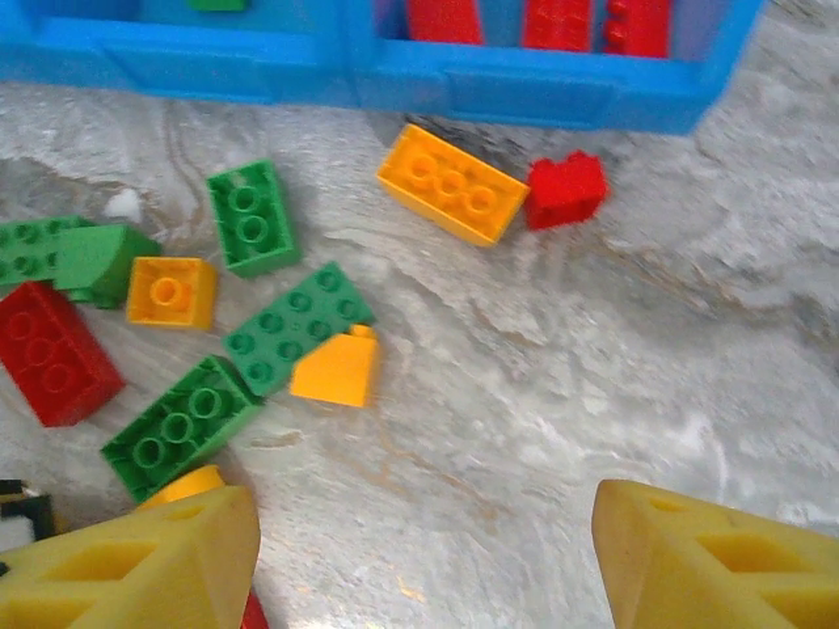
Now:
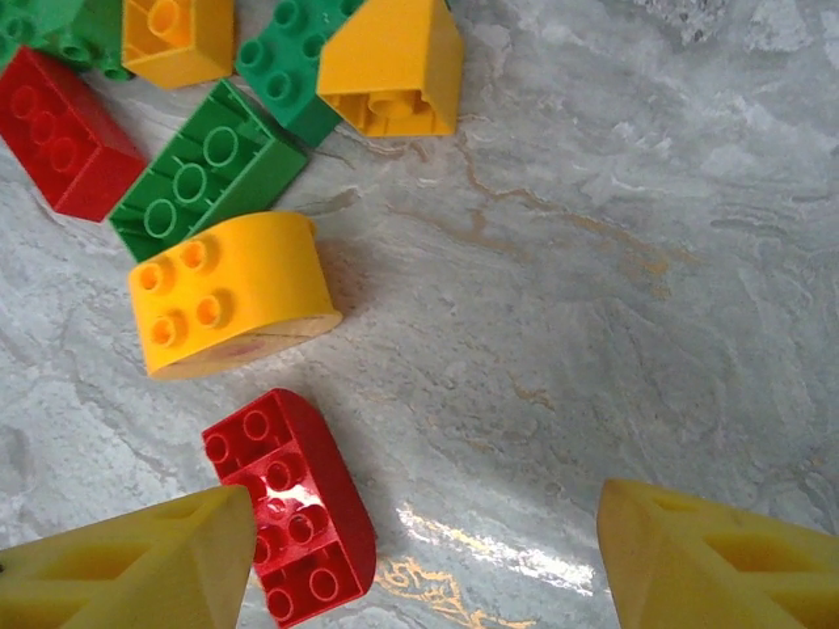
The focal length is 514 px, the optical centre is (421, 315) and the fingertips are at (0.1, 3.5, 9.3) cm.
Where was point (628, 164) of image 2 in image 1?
[478, 447]
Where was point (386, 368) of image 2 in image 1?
[311, 567]
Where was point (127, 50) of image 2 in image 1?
[132, 310]
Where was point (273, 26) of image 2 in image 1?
[255, 324]
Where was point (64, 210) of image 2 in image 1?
[52, 425]
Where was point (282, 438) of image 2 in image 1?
out of view
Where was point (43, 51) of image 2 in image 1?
[44, 284]
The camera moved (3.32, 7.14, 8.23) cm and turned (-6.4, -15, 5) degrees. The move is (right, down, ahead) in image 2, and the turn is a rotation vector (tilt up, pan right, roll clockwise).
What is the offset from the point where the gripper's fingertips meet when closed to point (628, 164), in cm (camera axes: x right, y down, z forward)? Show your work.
In image 1: (478, 447)
Lens distortion: small
With the camera's turn undone = (478, 447) rotated by (6.4, 15, -5) degrees = (628, 382)
Parallax in y = 382 - 164 = 218 px
Pixels from centre = 382 - 315 = 67 px
Depth = (focal length · move down - pixels from centre · move ahead) / parallax = (514 · 7.14 - 67 · 8.23) / 218 = (3669.96 - 551.41) / 218 = 3118.55 / 218 = 14.3 cm
Right of the camera = (x - centre x) · depth / focal length = (628 - 421) · 14.3 / 514 = 5.8 cm
Down from the camera = (y - centre y) · depth / focal length = (164 - 315) · 14.3 / 514 = -4.2 cm
From the fingertips = (right, down, depth) - fingertips = (5.8, -4.2, 14.3) - (0.1, 3.5, 9.3) = (5.7, -7.7, 5.0) cm
Would the fingertips close on that exact spot? no
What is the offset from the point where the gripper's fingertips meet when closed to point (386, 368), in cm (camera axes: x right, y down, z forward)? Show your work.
In image 1: (311, 567)
Lens distortion: small
With the camera's turn undone = (311, 567) rotated by (6.4, 15, -5) degrees = (468, 498)
Parallax in y = 498 - 368 = 130 px
Pixels from centre = 498 - 315 = 183 px
Depth = (focal length · move down - pixels from centre · move ahead) / parallax = (514 · 7.14 - 183 · 8.23) / 130 = (3669.96 - 1506.09) / 130 = 2163.87 / 130 = 16.6 cm
Right of the camera = (x - centre x) · depth / focal length = (386 - 421) · 16.6 / 514 = -1.1 cm
Down from the camera = (y - centre y) · depth / focal length = (368 - 315) · 16.6 / 514 = 1.7 cm
From the fingertips = (right, down, depth) - fingertips = (-1.1, 1.7, 16.6) - (0.1, 3.5, 9.3) = (-1.2, -1.8, 7.3) cm
Would the fingertips close on that exact spot? no
